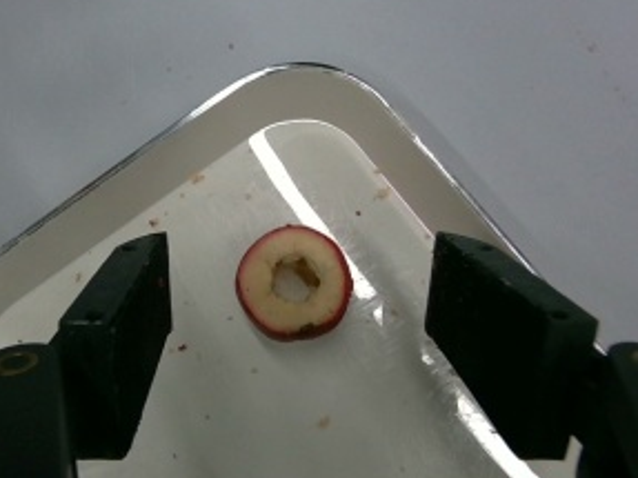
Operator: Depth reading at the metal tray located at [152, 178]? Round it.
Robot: 5 inches
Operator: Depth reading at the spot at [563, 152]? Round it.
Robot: 6 inches
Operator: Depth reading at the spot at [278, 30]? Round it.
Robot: 6 inches
